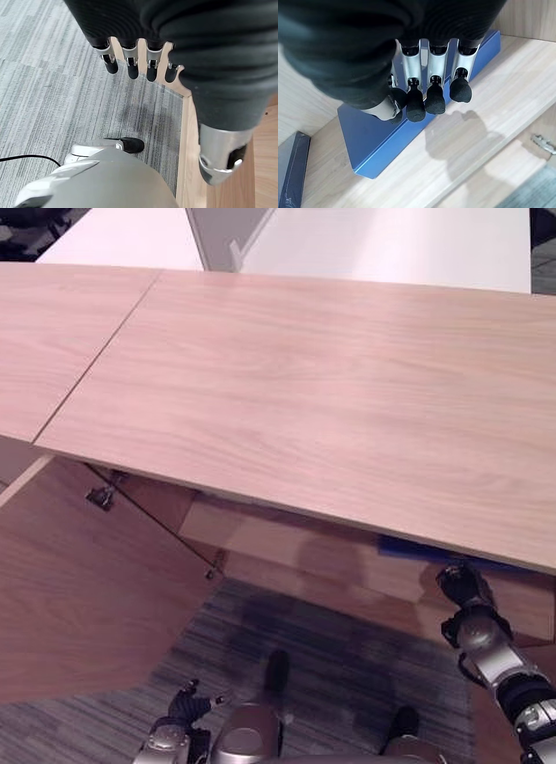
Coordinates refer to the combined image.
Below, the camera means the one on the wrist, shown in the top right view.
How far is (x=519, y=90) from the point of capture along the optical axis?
0.209 metres

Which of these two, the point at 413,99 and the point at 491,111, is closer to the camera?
the point at 413,99

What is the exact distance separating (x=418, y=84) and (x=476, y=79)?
0.584ft

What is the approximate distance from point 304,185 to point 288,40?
14.76 inches

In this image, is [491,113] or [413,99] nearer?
[413,99]

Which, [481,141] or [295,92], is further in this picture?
[295,92]

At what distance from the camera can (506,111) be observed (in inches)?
7.92

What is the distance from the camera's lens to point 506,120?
19.5 cm

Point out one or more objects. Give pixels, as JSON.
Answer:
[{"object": "cabinet shelf", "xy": [486, 125]}, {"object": "folder", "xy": [378, 138]}]

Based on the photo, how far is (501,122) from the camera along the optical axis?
0.196 m

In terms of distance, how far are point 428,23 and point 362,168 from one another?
0.204 metres

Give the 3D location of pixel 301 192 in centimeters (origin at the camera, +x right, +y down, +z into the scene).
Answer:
(-22.6, 17.1, 28.1)

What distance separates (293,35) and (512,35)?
35.2 cm

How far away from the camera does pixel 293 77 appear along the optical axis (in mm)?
314

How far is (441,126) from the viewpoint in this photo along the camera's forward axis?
23.2 cm

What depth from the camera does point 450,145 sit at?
0.687 feet

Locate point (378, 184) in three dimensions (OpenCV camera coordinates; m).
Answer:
(-0.053, 0.123, 0.225)

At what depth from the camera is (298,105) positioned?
35.2 centimetres
